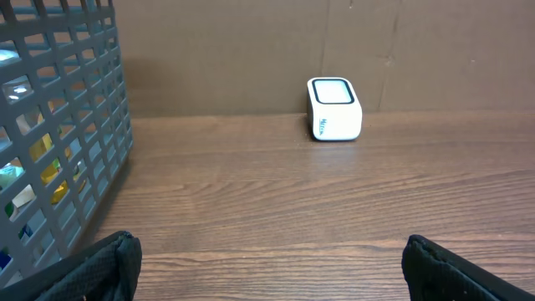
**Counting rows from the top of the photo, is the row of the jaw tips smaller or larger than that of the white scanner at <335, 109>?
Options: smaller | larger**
larger

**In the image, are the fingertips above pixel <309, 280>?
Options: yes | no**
yes

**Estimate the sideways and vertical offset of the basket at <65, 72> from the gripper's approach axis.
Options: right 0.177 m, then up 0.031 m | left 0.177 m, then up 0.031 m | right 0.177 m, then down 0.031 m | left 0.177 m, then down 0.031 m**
left 0.177 m, then up 0.031 m

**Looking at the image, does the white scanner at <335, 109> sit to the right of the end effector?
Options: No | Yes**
Yes

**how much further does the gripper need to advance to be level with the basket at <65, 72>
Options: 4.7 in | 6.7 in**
6.7 in

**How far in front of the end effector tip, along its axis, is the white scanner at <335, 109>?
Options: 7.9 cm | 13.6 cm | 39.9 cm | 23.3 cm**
39.9 cm

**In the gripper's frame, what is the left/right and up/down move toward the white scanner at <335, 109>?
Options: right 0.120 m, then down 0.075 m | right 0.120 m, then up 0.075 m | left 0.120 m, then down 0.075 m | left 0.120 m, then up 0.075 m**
right 0.120 m, then down 0.075 m

